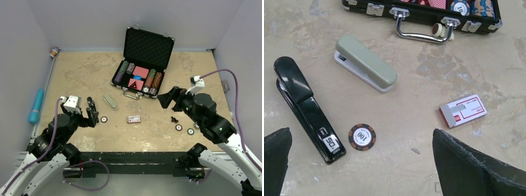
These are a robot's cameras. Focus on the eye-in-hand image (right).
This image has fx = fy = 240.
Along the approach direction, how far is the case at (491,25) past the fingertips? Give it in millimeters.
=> 305 millimeters
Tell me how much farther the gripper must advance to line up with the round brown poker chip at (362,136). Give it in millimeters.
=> 106 millimeters
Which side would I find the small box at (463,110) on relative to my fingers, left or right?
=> right
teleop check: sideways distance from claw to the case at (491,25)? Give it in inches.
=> 8.8 inches right
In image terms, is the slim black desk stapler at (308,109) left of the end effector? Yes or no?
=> yes
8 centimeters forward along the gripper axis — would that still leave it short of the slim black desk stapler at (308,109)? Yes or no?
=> yes
